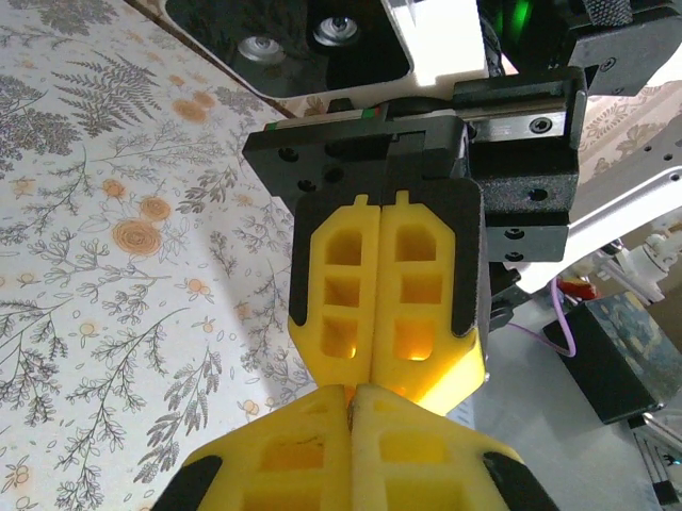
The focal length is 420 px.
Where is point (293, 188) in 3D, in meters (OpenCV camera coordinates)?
(-0.018, -0.023, 0.144)

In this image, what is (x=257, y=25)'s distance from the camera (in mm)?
82

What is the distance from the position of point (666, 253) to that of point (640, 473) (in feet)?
2.555

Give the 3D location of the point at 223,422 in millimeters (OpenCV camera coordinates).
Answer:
(-92, 126, 313)

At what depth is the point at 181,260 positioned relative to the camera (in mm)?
377

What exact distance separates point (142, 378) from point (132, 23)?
1.603ft

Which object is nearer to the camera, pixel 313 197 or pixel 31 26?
pixel 313 197

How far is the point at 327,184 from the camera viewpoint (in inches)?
4.83

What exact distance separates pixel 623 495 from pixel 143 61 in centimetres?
86.1

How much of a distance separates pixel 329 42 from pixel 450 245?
0.054m

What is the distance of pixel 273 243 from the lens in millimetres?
459

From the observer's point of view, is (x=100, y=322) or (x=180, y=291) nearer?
(x=100, y=322)

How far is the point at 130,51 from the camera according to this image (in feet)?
1.670

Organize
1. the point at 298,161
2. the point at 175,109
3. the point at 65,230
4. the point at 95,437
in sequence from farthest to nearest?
the point at 175,109, the point at 65,230, the point at 95,437, the point at 298,161

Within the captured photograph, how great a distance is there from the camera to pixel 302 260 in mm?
117

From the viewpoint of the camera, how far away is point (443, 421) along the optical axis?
73mm

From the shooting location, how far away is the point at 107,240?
0.345 m

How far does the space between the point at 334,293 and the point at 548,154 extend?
7.7cm

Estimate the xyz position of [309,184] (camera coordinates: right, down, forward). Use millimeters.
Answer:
(-12, -25, 145)

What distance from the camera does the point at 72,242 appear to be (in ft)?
1.073

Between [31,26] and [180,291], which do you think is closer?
[180,291]

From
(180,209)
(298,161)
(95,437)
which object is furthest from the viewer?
(180,209)

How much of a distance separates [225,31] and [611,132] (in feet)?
2.455
